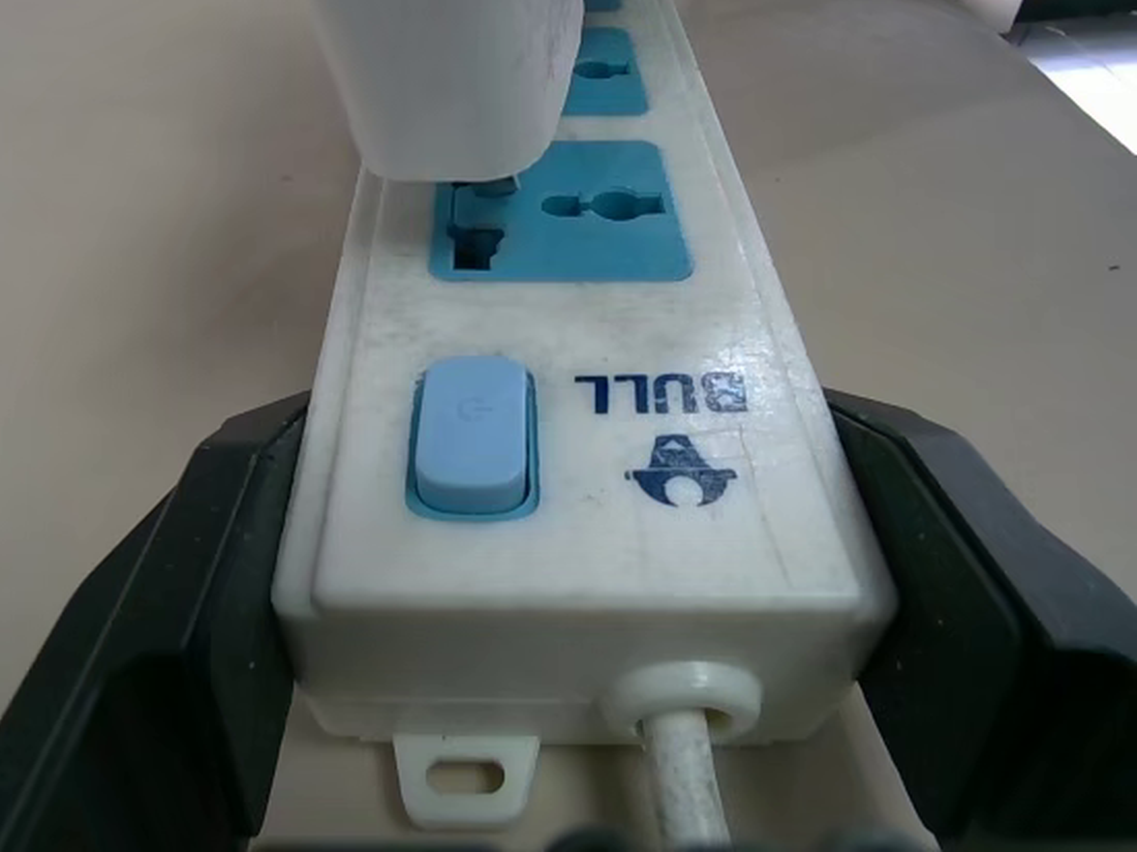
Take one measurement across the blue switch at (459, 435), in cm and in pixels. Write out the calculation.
Real size: about 1.1 cm
Edge pixels: (416, 435), (528, 435)
Size in pixels = 528 - 416 = 112 px
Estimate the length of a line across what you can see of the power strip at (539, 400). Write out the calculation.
Real size: about 6.0 cm
Edge pixels: (296, 489), (788, 311)
Size in pixels = sqrt((788 - 296)^2 + (489 - 311)^2) = 523 px
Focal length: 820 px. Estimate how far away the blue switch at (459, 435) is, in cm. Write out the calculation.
Distance = focal length * real size / size in pixels = 820 * 1.1 / 112 = 8.1 cm
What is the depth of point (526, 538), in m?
0.076
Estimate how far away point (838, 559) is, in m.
0.074
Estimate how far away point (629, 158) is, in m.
0.121
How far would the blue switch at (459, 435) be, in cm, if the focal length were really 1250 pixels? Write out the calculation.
Distance = focal length * real size / size in pixels = 1250 * 1.1 / 112 = 12.3 cm
